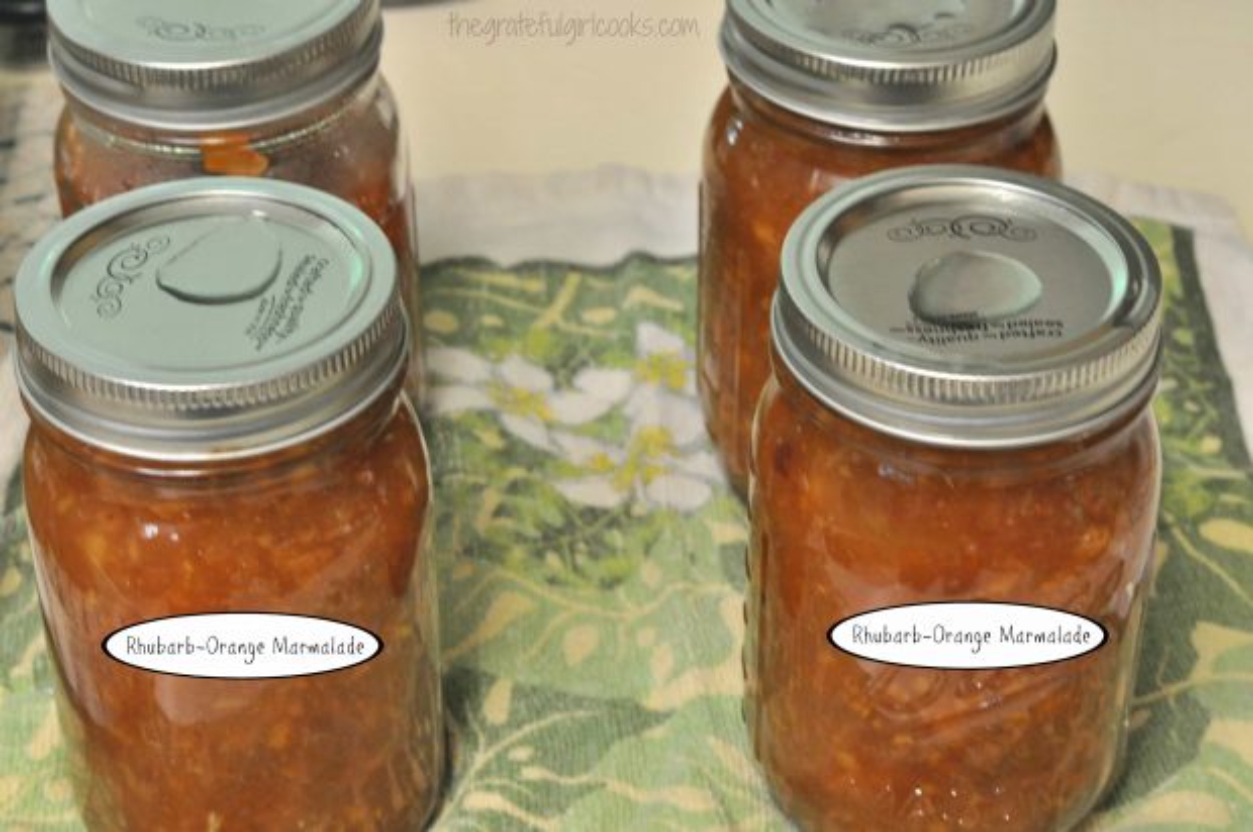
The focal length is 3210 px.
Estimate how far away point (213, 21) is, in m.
0.69
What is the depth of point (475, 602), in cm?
69.5
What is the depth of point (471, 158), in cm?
86.2
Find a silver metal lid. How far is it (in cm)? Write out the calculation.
Pixel: (211, 320)
Opposite edges: (21, 336), (397, 299)
Apparent size = sqrt((397 - 21)**2 + (336 - 299)**2) = 378 px
Actual size ~ 7.0 cm
Depth = focal length * actual size / apparent size = 3210 * 7.0 / 378 = 59.4 cm
